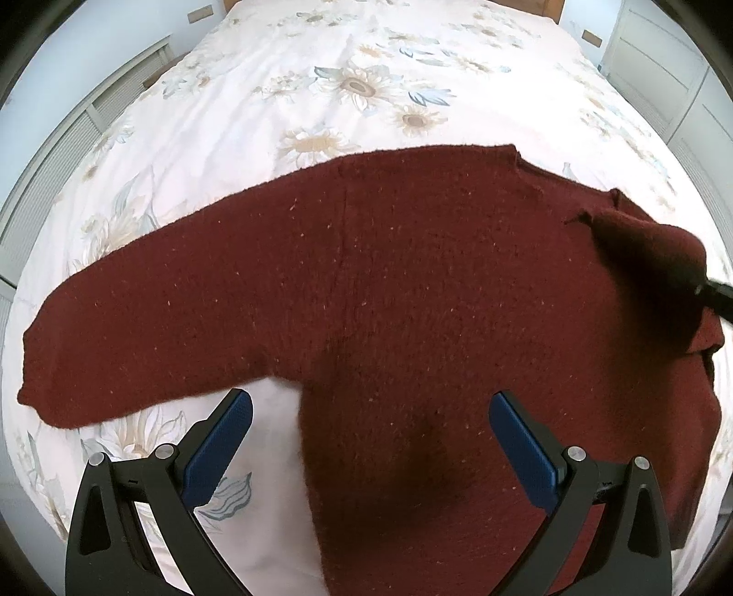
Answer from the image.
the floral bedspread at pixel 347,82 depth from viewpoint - 11.2 in
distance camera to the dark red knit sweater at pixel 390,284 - 6.8 in
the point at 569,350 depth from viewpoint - 6.3 in
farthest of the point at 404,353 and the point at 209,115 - the point at 209,115
